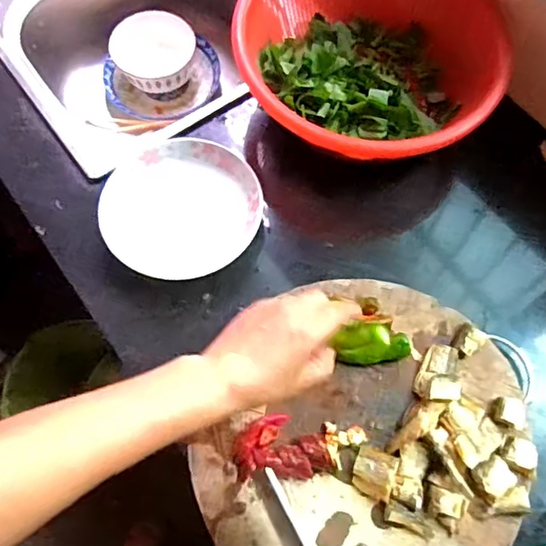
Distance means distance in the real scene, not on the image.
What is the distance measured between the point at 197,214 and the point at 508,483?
0.415 meters

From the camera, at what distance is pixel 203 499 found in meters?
0.495

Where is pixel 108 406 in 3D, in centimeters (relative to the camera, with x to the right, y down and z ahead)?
(-10.3, 8.4, 35.2)

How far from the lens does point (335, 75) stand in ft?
2.132

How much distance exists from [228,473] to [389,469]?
0.145 metres

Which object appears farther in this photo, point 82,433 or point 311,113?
point 311,113

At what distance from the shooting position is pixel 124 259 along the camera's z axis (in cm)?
57.1

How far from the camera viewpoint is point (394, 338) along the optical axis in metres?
0.514

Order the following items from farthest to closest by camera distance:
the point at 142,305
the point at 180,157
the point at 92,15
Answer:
the point at 92,15
the point at 180,157
the point at 142,305

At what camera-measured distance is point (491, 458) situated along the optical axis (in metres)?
0.487

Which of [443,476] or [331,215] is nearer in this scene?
[443,476]

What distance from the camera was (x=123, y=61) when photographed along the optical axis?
826 millimetres

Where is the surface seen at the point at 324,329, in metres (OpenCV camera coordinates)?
(0.039, 0.042, 0.404)

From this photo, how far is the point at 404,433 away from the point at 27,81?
2.007ft

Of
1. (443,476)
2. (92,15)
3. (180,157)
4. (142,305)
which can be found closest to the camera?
(443,476)

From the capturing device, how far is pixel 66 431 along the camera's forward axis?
1.099 ft

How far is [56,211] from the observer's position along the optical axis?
0.628m

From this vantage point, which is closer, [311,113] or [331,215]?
[311,113]

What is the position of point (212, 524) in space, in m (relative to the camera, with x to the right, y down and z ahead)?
(-0.052, 0.221, 0.489)

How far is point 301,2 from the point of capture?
2.291 feet

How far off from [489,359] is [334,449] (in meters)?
0.178

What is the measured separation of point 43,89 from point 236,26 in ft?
0.904

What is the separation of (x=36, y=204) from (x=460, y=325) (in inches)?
19.24
